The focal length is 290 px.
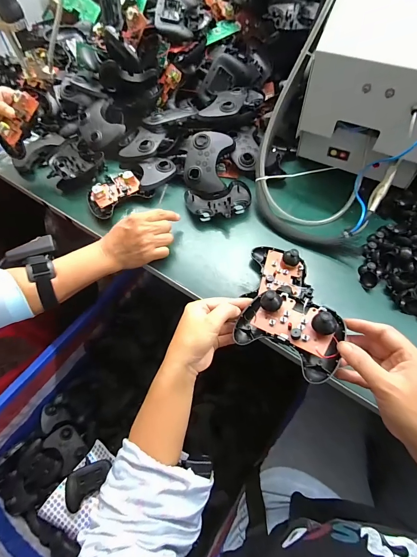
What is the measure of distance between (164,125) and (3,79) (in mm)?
575

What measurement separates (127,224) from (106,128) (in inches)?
11.52

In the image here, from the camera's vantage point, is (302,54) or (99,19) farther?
(99,19)

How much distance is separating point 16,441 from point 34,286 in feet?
2.390

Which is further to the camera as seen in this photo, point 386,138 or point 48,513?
point 48,513

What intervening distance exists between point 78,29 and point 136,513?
1.012 meters

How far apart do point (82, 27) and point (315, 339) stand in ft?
3.195

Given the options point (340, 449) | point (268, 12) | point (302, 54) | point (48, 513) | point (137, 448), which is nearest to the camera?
point (137, 448)

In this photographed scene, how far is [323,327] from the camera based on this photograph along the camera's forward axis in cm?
33.0

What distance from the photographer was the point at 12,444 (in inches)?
33.69

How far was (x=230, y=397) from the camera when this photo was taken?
75.1 centimetres

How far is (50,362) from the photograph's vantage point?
789mm

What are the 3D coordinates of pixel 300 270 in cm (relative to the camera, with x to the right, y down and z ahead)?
(14.4, -1.2, 45.5)

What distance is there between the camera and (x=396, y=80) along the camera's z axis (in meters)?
0.404

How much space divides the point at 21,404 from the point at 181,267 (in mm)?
638

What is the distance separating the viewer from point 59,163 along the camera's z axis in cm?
61.9

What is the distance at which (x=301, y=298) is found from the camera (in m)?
0.378

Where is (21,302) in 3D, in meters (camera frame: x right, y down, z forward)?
(-0.264, 0.034, 0.408)

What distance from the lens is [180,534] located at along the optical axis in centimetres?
30.4

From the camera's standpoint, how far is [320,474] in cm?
50.9

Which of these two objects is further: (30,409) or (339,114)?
(30,409)

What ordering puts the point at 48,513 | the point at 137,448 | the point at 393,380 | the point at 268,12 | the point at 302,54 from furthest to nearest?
the point at 48,513 → the point at 268,12 → the point at 302,54 → the point at 137,448 → the point at 393,380

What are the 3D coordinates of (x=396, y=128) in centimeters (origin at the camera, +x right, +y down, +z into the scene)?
(28.3, -22.6, 43.6)
